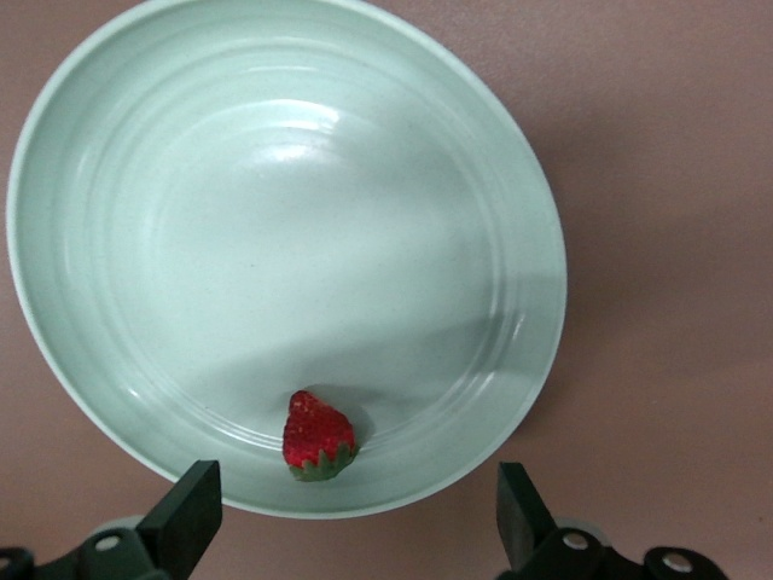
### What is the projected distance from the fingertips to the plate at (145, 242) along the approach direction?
Around 23 millimeters forward.

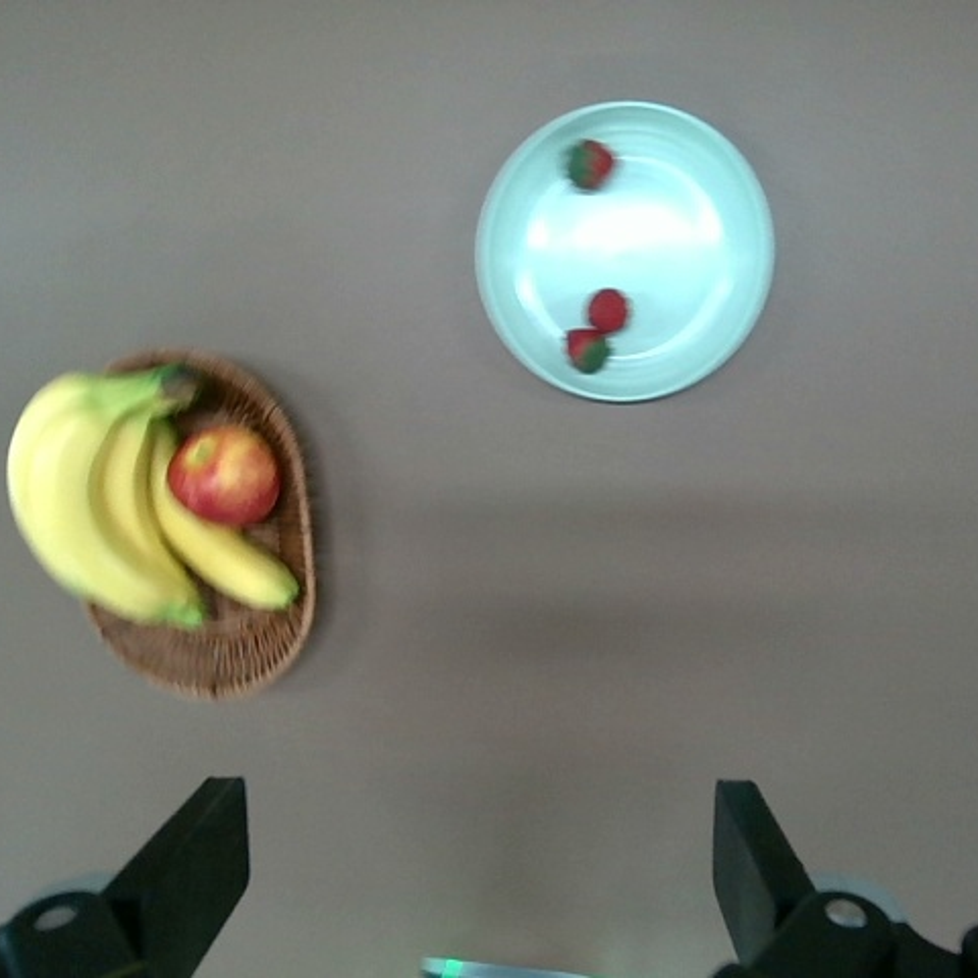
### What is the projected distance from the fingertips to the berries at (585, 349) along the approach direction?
Around 401 millimeters forward.

